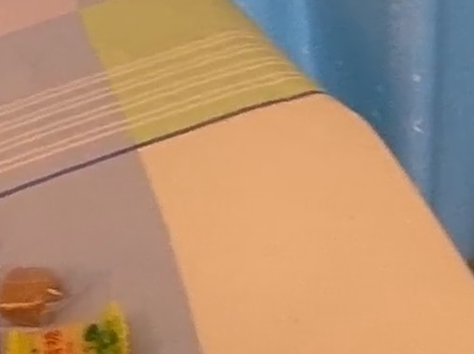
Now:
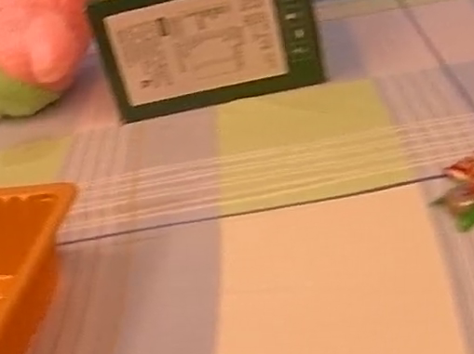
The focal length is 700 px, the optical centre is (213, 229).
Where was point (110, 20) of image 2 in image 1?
out of view
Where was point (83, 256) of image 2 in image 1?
out of view
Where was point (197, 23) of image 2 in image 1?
out of view
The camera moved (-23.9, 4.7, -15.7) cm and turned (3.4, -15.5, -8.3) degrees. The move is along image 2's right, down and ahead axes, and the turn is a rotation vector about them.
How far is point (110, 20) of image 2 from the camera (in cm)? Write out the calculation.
In image 1: out of view, so can't triangulate
Estimated depth ≈ 61.1 cm
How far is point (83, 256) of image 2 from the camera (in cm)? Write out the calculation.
In image 1: out of view, so can't triangulate
Estimated depth ≈ 52.1 cm
